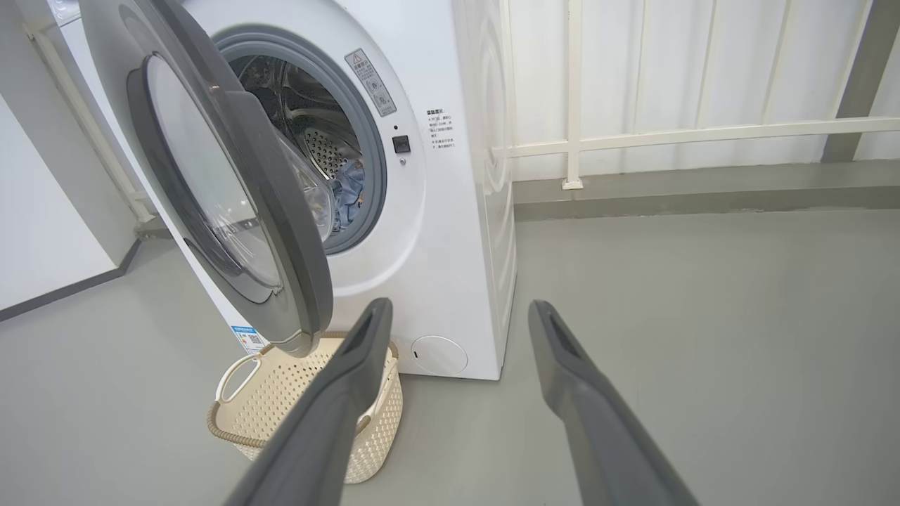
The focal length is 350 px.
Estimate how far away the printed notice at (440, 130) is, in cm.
41.1
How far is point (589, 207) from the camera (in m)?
1.177
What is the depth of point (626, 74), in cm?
107.4
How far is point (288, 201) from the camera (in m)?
0.272
